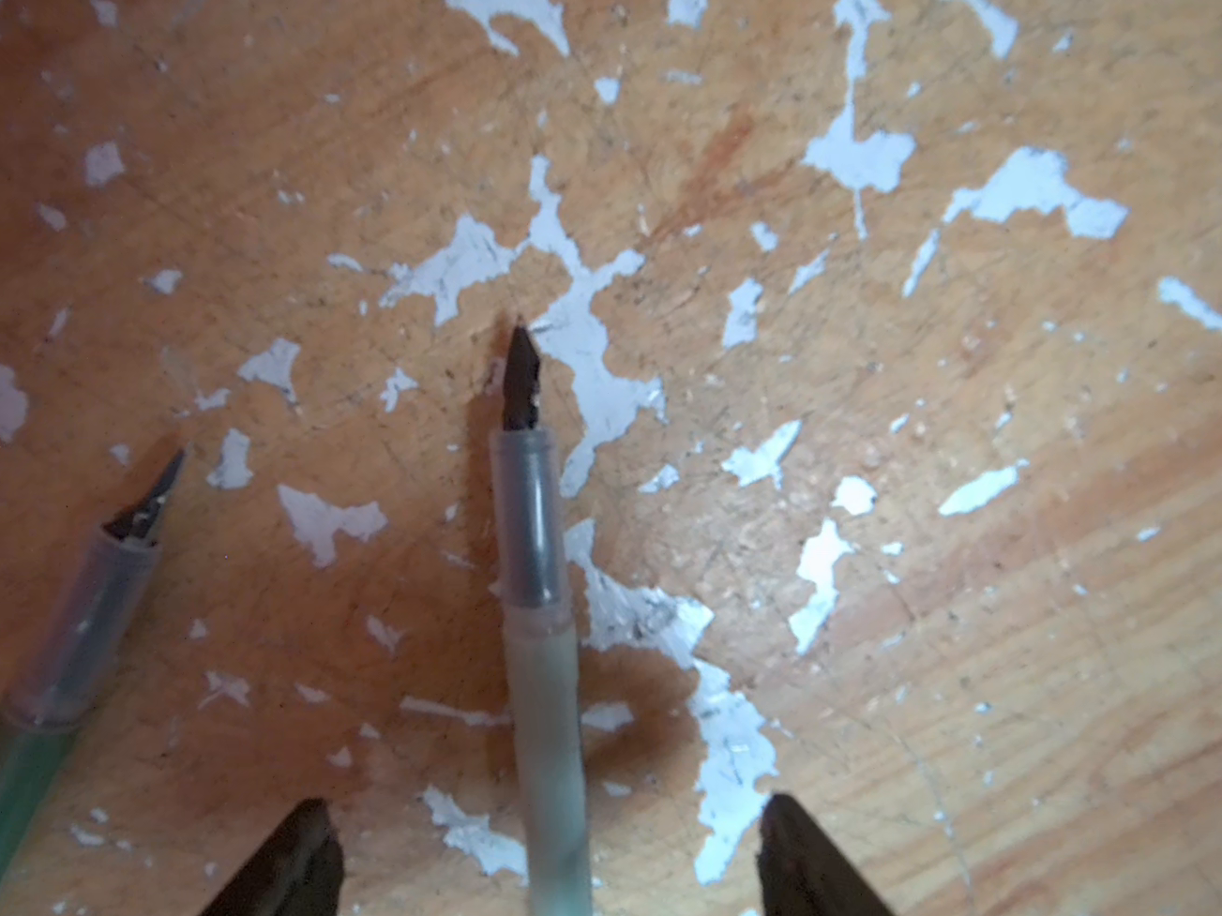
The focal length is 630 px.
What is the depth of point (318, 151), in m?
0.093
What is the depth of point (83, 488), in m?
0.098
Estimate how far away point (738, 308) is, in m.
0.102
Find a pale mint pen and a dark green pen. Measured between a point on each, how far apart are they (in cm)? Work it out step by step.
Pale mint pen: pixel (550, 709), depth: about 10.1 cm
Dark green pen: pixel (15, 756), depth: about 9.4 cm
Offset in the image plane: about 8.0 cm
Depth offset = 10.1 - 9.4 = 0.7 cm
Straight-line distance = sqrt(offset in the image plane^2 + depth offset^2) = sqrt(8.0^2 + 0.7^2) = 8.0 cm
